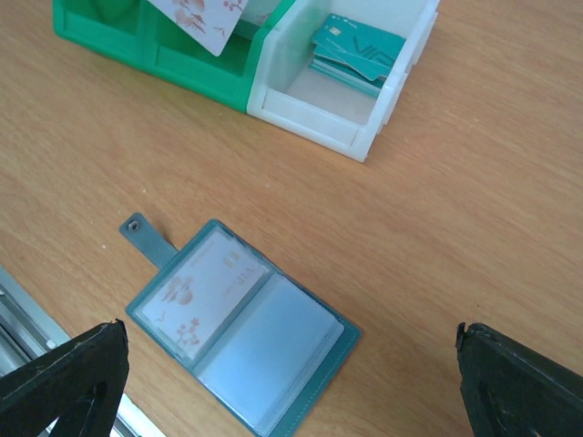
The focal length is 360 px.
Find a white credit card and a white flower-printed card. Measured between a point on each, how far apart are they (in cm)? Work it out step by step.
White credit card: at (201, 295), depth ≈ 28.1 cm
White flower-printed card: at (209, 20), depth ≈ 24.1 cm
Difference in the image plane ≈ 19.5 cm
Depth difference = 28.1 − 24.1 = 4.0 cm
Straight-line distance = √(difference in the image plane² + depth difference²) = √(19.5² + 4.0²) = 19.9 cm
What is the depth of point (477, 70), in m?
0.401
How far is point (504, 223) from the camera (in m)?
0.320
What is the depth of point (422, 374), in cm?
26.6
